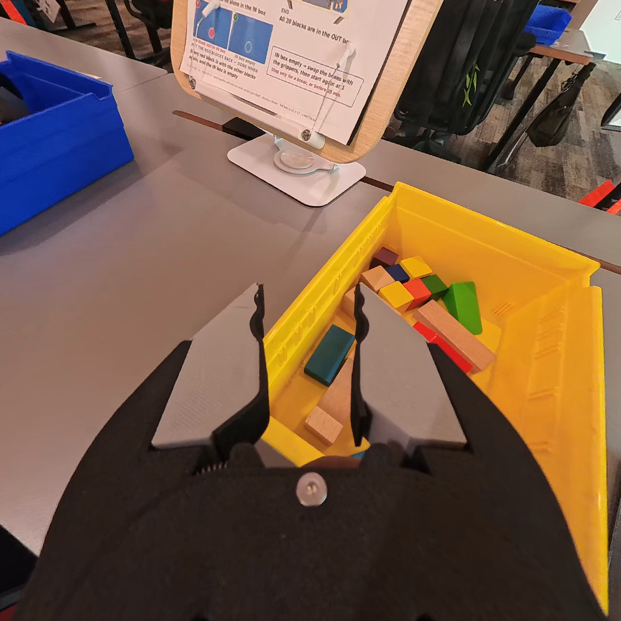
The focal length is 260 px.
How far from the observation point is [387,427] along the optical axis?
66 millimetres

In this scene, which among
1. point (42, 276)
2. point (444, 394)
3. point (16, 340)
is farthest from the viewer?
point (42, 276)

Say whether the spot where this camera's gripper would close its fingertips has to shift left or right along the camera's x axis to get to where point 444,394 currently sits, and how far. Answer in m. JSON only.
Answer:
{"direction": "right", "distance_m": 0.038}

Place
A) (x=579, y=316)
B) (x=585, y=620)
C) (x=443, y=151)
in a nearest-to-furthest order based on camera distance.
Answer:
(x=585, y=620) < (x=579, y=316) < (x=443, y=151)

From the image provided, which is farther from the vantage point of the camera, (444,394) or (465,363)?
(465,363)

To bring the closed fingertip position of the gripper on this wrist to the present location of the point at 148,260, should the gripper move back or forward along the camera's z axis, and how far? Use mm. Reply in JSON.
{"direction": "forward", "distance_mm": 185}

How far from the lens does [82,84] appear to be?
395 mm

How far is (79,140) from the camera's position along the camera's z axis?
0.363m

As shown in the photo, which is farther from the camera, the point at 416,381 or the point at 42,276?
the point at 42,276

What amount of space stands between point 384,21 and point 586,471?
40.6 cm

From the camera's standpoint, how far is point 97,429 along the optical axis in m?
0.232

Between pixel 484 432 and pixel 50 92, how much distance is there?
71.1 cm

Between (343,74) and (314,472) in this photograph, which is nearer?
(314,472)

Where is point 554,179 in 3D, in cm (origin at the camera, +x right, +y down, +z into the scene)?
(190.8, -102.7, 204.0)

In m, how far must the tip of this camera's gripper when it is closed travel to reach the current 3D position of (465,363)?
0.198

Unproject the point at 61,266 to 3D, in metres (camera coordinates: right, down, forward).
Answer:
(-0.307, -0.054, 0.322)

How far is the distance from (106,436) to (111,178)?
513 mm

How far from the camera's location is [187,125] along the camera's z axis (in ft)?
1.746

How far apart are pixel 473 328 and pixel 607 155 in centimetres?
351.0

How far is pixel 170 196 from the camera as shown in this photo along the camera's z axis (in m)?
0.410

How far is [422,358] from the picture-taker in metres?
0.086

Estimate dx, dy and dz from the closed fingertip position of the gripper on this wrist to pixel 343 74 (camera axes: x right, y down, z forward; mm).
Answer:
(37, -243, 132)

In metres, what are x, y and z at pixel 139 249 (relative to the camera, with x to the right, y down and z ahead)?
(-0.228, -0.082, 0.348)

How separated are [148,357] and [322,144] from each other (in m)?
0.315

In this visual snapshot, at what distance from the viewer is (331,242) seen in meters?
0.384

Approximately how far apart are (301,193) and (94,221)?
305 mm

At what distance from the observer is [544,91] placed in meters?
2.990
